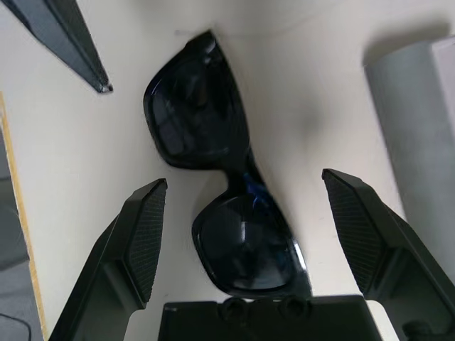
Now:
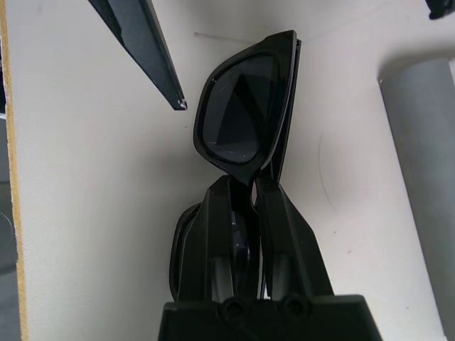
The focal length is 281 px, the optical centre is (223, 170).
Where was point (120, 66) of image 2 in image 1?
hidden
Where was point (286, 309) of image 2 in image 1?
on the gripper
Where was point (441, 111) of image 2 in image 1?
[426, 93]
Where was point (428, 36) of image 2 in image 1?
[413, 17]
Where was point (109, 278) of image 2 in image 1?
hidden
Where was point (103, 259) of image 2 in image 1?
hidden
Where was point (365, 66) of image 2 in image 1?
[350, 51]
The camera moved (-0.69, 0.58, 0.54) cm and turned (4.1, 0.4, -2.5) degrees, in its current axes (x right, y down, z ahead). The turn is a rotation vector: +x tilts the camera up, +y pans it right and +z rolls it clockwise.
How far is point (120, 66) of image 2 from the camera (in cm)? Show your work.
Match in image 1: hidden, so can't triangulate
Depth by eye ≈ 14.9 cm
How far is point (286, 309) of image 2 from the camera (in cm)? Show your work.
Match in image 1: it moves with the camera, so can't triangulate
Depth by eye ≈ 6.1 cm
